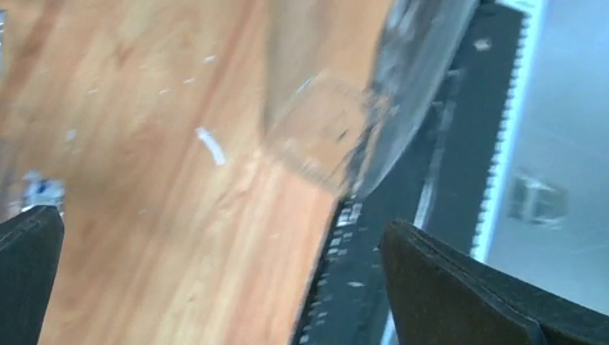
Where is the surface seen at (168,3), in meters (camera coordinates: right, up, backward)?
(-0.112, 0.139, -0.439)

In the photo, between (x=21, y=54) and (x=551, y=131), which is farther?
(x=551, y=131)

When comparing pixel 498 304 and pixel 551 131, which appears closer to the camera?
pixel 498 304

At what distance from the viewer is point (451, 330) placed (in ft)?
0.354

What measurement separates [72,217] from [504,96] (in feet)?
1.273

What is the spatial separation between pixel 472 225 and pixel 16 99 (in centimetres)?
38.3

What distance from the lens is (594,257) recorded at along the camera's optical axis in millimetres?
528

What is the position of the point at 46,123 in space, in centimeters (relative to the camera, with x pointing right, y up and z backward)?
(-19.3, 3.6, -39.0)

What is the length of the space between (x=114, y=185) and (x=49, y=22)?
5.44 inches

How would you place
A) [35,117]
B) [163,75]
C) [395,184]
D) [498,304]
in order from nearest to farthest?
[498,304] → [35,117] → [163,75] → [395,184]

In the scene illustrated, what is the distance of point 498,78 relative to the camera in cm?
52.8

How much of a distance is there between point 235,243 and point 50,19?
22.5 cm

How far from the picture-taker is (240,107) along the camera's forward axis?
444 millimetres

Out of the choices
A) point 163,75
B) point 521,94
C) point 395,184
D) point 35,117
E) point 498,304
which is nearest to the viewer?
point 498,304

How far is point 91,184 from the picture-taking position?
39.4 cm

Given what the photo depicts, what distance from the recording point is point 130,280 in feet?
1.287

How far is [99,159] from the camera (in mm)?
399

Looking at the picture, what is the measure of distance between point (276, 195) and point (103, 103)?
15.3cm

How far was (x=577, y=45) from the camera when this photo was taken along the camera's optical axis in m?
0.570

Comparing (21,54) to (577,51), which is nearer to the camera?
(21,54)

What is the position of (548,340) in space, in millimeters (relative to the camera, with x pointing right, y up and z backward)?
(32, -22, -80)

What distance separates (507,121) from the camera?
52.4 cm

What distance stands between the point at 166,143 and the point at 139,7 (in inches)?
4.51
